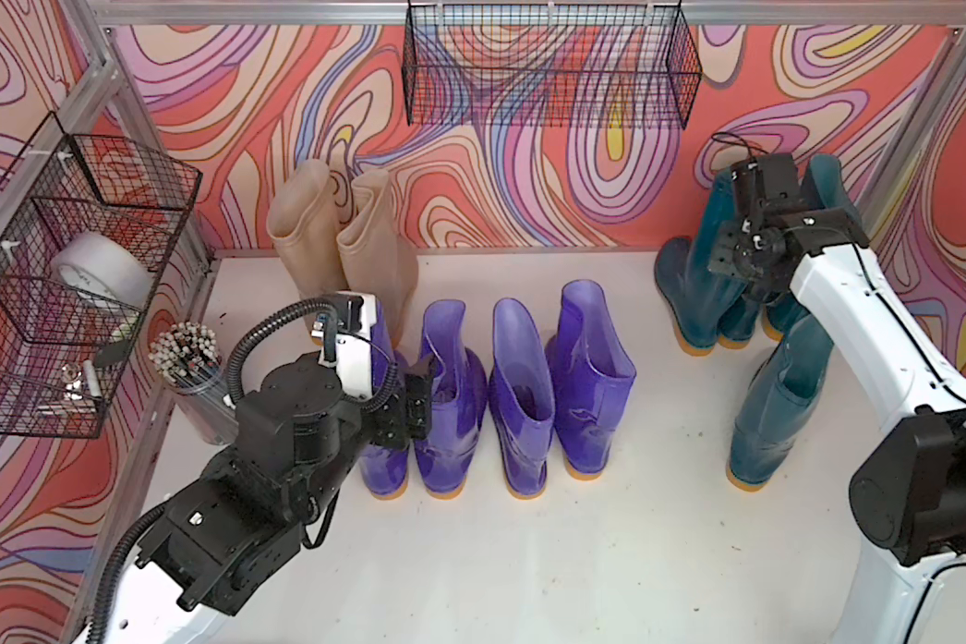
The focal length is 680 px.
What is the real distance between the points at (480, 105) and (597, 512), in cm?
63.2
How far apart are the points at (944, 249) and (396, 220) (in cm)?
87.4
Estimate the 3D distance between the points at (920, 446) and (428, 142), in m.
0.83
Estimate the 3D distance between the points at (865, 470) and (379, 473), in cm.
56.7
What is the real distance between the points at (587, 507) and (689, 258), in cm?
41.1
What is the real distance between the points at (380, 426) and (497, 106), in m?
0.63
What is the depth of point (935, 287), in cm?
103.0
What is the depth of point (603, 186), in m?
1.17
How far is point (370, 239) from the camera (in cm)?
88.5
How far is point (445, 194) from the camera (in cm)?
117.8
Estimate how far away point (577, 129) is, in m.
1.09
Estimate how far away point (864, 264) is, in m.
0.58
